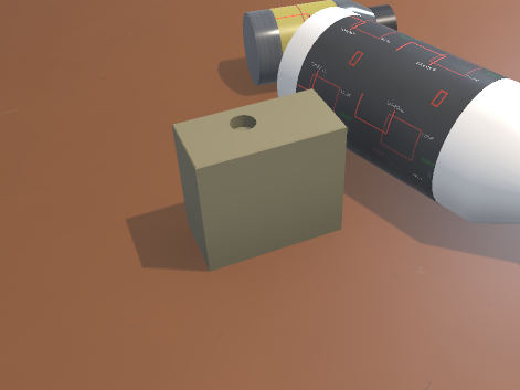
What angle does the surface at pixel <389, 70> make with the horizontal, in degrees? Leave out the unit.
30
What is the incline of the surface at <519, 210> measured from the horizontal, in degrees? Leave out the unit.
79
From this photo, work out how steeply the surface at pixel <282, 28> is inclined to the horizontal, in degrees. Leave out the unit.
36
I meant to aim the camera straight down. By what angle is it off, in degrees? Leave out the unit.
49
